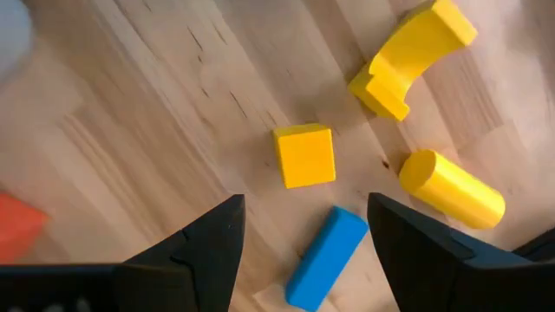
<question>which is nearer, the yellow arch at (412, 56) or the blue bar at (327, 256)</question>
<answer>It's the yellow arch.</answer>
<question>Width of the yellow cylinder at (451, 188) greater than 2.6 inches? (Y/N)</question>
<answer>N</answer>
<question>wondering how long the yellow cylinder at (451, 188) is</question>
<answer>Best guess, 3 inches.</answer>
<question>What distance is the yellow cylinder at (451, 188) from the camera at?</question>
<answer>Estimated at 7 inches.</answer>
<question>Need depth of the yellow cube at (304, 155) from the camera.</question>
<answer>Close to 6 inches.</answer>
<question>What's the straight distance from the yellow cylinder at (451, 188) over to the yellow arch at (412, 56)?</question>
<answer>approx 3 inches</answer>
